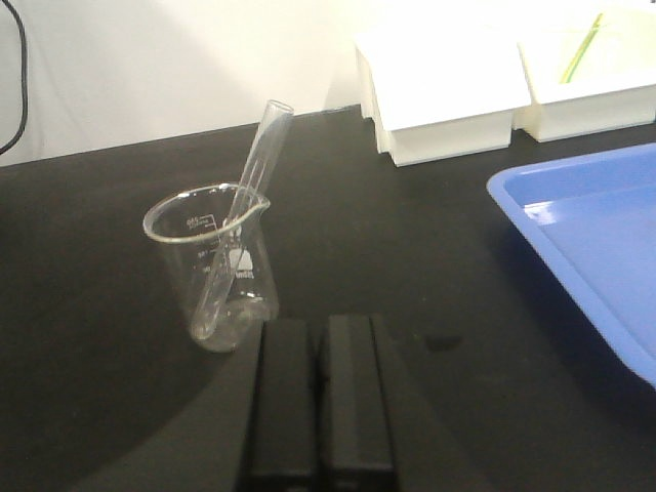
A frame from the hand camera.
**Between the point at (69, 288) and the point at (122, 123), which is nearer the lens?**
The point at (69, 288)

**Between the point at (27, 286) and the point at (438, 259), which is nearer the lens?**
The point at (438, 259)

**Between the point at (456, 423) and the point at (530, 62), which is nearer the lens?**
The point at (456, 423)

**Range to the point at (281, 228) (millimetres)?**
About 499mm

